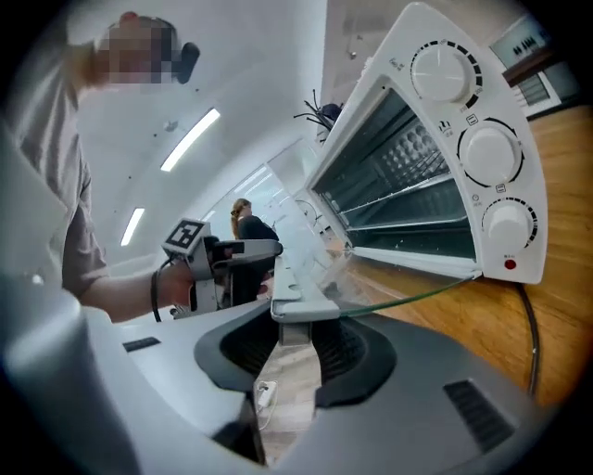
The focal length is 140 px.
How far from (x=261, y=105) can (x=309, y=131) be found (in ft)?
3.993

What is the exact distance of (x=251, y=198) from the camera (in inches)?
110.61

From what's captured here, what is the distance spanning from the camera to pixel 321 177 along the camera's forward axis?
1.051 ft

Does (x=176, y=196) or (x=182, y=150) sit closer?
(x=182, y=150)

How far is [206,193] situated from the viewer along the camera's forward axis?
110.34 inches

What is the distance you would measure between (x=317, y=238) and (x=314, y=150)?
1824 millimetres

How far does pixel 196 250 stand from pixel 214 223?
10.639ft

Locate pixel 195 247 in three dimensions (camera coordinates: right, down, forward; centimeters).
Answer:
(-15.0, 2.2, 18.0)

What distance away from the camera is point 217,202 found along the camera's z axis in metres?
2.839

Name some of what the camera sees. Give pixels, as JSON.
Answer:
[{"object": "wooden table", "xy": [519, 324]}, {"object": "toaster oven", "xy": [444, 176]}]

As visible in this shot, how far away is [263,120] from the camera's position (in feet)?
8.174

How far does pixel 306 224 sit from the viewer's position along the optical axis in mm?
2782

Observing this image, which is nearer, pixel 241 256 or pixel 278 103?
pixel 241 256

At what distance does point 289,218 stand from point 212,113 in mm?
2186

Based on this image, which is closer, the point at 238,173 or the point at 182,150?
the point at 182,150

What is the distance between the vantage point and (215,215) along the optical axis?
2.892 meters

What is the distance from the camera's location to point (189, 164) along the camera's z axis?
2522 millimetres

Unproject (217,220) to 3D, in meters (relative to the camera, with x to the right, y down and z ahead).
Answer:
(-1.796, -0.280, 2.900)
